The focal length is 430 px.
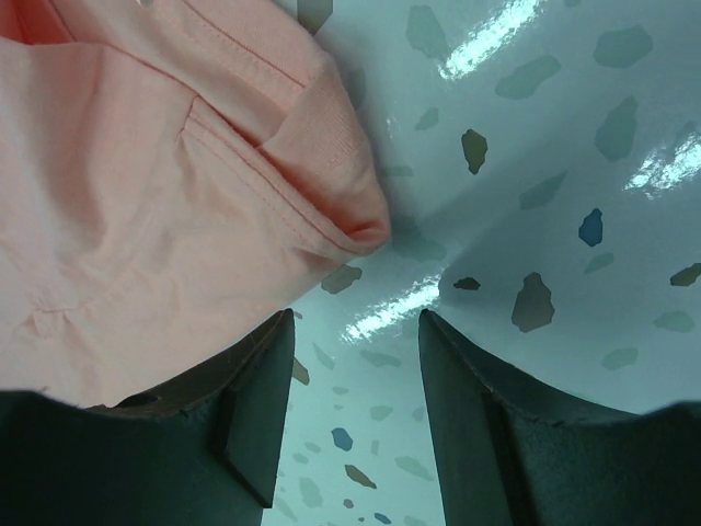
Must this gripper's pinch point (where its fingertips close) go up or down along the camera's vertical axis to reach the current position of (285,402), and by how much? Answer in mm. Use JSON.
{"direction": "down", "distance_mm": 22}

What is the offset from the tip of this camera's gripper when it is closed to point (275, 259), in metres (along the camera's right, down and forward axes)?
(-0.030, -0.022, 0.013)

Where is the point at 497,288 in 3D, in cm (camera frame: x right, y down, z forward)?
(4.7, 0.6, 14.5)

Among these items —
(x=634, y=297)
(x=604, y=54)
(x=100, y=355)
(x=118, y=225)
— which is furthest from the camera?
(x=100, y=355)

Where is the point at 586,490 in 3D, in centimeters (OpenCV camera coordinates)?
(2.5, 2.4, 4.7)

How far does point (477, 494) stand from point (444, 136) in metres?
0.10

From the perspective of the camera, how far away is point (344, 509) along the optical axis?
0.24 m

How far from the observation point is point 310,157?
0.461ft

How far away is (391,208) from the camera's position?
14.9cm

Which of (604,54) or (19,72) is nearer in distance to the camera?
(604,54)

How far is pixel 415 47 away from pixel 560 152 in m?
0.05

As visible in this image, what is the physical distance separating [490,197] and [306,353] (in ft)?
0.37

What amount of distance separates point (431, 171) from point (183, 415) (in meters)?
0.10

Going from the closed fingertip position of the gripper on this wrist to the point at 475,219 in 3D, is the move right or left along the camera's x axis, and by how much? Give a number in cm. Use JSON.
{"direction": "right", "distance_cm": 3.9}

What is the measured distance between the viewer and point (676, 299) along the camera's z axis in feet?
0.40

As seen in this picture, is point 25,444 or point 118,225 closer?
point 25,444

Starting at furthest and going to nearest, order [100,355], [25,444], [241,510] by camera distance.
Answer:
[100,355]
[241,510]
[25,444]

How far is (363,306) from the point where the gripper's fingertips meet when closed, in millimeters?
24

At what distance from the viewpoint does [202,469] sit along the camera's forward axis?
6.4 centimetres

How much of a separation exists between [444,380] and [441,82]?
0.08 meters

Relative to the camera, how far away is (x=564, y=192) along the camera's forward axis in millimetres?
123

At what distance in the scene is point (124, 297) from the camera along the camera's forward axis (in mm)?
231

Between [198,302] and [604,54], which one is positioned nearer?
[604,54]

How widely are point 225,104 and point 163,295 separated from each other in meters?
0.11

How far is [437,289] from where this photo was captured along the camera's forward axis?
15.5 centimetres

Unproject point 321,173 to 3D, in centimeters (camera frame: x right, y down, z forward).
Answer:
(-1.2, -3.2, 14.2)

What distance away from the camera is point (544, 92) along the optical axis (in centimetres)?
11.4
